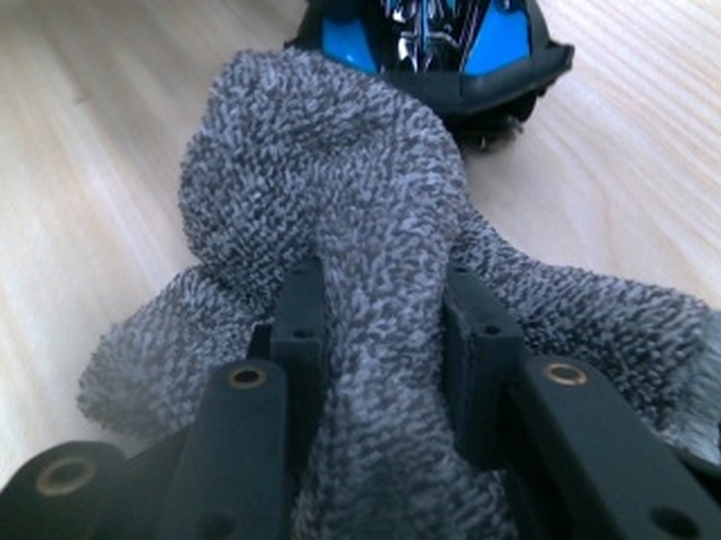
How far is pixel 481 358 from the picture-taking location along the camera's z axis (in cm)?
7.2

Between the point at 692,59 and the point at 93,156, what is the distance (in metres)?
0.19

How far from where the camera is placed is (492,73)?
0.378ft

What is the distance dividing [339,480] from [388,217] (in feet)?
0.14

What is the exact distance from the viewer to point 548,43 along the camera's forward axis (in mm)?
122

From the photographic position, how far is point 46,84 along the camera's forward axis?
0.16m

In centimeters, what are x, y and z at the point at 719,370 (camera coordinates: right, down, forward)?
(5.7, 1.6, 8.0)

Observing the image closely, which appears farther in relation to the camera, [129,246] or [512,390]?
[129,246]

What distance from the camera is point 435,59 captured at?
0.12m

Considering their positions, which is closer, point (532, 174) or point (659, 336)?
point (659, 336)

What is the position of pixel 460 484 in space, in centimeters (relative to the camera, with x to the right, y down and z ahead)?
(1.5, 3.1, 7.2)

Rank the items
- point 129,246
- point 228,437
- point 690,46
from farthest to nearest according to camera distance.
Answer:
point 690,46, point 129,246, point 228,437

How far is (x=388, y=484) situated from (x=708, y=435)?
52 millimetres

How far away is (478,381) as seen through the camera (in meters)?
0.07

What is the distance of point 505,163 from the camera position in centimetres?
14.5

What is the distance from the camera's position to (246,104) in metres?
0.09

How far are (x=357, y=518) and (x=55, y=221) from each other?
0.12 m

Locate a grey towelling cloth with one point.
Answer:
(330,169)
